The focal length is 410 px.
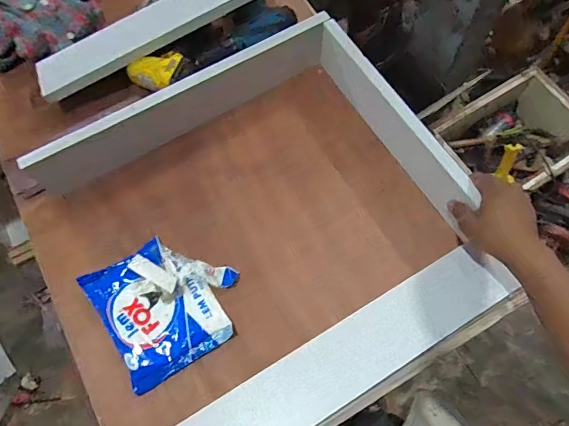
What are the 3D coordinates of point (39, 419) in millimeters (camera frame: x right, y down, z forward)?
(-856, 728, 1460)

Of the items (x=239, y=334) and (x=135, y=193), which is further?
(x=135, y=193)

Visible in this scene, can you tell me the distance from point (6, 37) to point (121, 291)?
0.49 metres

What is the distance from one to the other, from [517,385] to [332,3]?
138.9 cm

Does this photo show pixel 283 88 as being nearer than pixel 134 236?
No

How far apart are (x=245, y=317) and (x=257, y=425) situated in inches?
5.42

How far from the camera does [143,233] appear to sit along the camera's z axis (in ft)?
2.03

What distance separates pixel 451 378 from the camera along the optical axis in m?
1.38

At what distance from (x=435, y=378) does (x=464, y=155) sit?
804mm

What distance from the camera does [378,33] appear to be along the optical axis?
138.0cm

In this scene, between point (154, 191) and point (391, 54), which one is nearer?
point (154, 191)

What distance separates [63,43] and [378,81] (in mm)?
534

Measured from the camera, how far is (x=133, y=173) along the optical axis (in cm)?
65.9

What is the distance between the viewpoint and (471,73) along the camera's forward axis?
1.58 meters

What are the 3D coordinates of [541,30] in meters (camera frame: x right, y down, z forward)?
(0.941, -0.668, 1.478)

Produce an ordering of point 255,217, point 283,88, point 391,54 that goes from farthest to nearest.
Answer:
point 391,54, point 283,88, point 255,217

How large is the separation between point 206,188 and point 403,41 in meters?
1.05

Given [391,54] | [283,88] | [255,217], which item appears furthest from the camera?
[391,54]

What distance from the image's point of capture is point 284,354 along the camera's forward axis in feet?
1.81

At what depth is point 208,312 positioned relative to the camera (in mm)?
569

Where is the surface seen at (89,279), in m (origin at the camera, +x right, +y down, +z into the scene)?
(-0.271, 0.094, 0.584)

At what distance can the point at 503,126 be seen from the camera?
63.78 inches

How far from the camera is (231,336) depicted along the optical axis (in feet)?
1.84
